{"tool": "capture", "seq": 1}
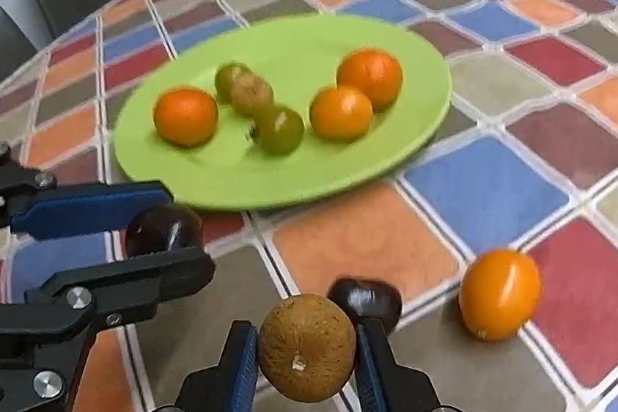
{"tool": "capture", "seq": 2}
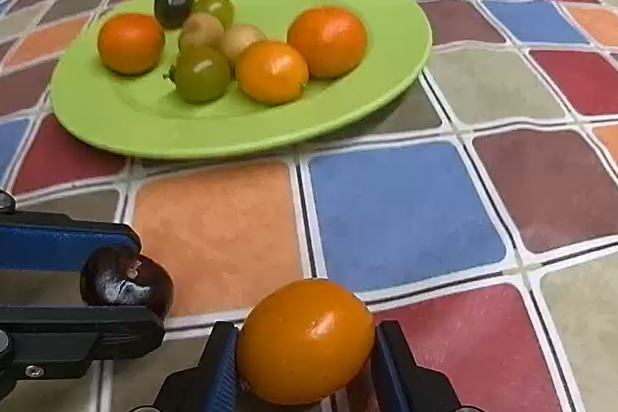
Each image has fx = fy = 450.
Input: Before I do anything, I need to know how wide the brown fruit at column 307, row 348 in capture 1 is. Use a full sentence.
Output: Measured across, the brown fruit at column 307, row 348 in capture 1 comes to 2.4 cm.
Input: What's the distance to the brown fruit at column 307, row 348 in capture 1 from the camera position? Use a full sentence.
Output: Looking through the camera, the brown fruit at column 307, row 348 in capture 1 is about 10.4 cm away.
